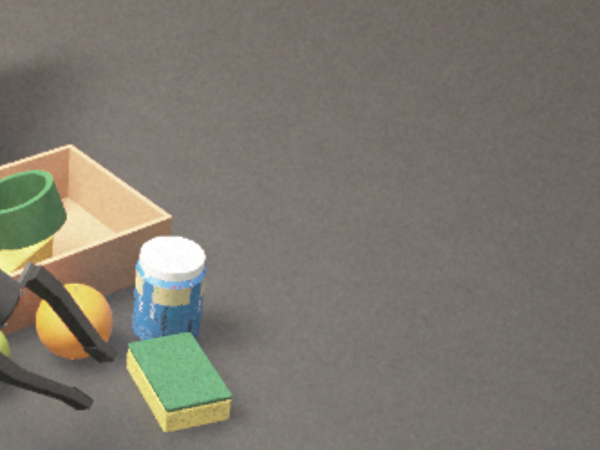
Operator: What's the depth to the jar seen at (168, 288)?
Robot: The jar seen at (168, 288) sits about 4.3 ft away.
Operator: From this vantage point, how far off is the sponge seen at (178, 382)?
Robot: Around 4.2 ft.
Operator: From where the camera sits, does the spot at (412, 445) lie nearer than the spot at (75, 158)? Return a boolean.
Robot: True
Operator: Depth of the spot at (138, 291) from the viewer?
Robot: Roughly 4.4 ft.
